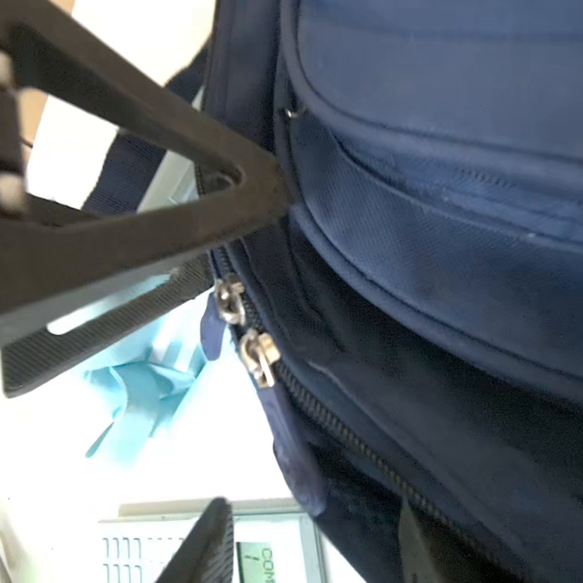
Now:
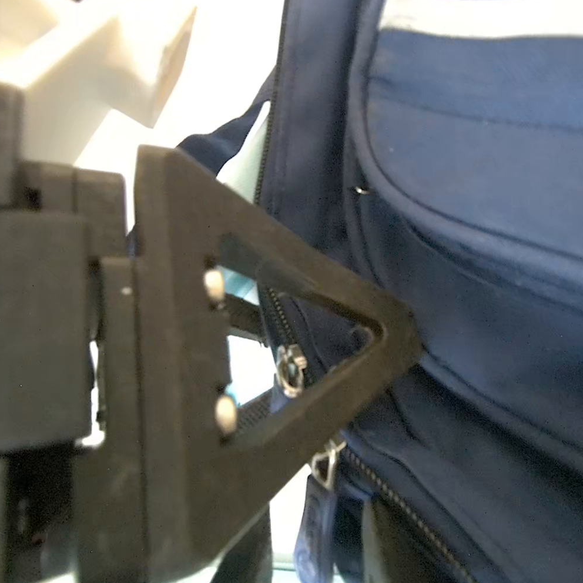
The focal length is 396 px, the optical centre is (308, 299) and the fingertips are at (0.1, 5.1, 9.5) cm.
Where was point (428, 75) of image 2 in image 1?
out of view
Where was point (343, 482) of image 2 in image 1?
[297, 411]
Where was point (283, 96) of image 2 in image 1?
[223, 31]
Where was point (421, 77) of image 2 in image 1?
out of view
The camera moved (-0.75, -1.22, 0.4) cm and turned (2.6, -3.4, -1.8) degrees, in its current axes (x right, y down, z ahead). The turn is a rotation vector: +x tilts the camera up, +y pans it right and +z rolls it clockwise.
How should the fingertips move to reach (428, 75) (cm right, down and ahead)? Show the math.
Same point in image 1: out of view, so can't triangulate
Depth ≈ 9.4 cm
Right of the camera ≈ 2.8 cm
Down from the camera ≈ -5.0 cm
Offset = (right, down, depth) − fingertips = (2.8, -5.0, 9.4) − (0.1, 5.1, 9.5) = (2.7, -10.1, -0.1) cm
Would the fingertips close on that exact spot? no
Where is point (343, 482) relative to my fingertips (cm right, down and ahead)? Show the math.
Same point in image 1: (297, 411)
Lens distortion: small
Without the rotation = (297, 411) rotated by (-2.6, 3.4, 1.8) degrees = (317, 431)
Disparity in y = 431 − 482 = -51 px
Pixels from centre = 431 − 299 = 132 px
Depth = (focal length × move down − pixels from centre × move ahead) ÷ disparity = (396 × (-1.22) − 132 × 0.4) ÷ (-51) = (-483.12 − 52.8) ÷ (-51) = -535.92 ÷ (-51) = 10.5 cm
Right of the camera ≈ 0.9 cm
Down from the camera ≈ 4.5 cm
Offset = (right, down, depth) − fingertips = (0.9, 4.5, 10.5) − (0.1, 5.1, 9.5) = (0.8, -0.6, 1.0) cm
Would the fingertips close on that exact spot? maybe
